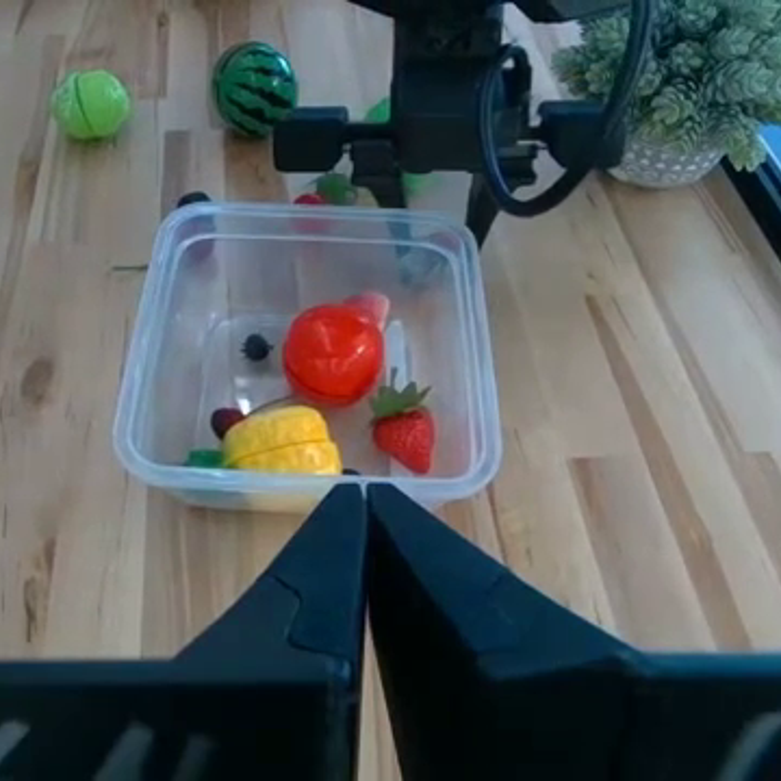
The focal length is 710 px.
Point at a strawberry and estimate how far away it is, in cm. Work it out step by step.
Location: (404, 424)
Endpoints: (373, 423), (431, 419)
Size in the image = √((431 - 373)² + (423 - 419)²) = 58 px
Physical size ≈ 3.0 cm
Depth = focal length · physical size / size in the image = 710 · 3.0 / 58 = 36.7 cm
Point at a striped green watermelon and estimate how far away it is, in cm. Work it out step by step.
Location: (254, 77)
Endpoints: (224, 118), (281, 55)
Size in the image = √((281 - 224)² + (118 - 55)²) = 85 px
Physical size ≈ 5.7 cm
Depth = focal length · physical size / size in the image = 710 · 5.7 / 85 = 47.6 cm
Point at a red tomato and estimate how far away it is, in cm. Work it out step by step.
Location: (330, 350)
Endpoints: (333, 304), (333, 404)
Size in the image = 404 - 304 = 100 px
Physical size ≈ 5.3 cm
Depth = focal length · physical size / size in the image = 710 · 5.3 / 100 = 37.6 cm
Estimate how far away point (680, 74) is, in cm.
40.7
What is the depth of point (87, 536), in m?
0.348
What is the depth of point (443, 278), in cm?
39.3
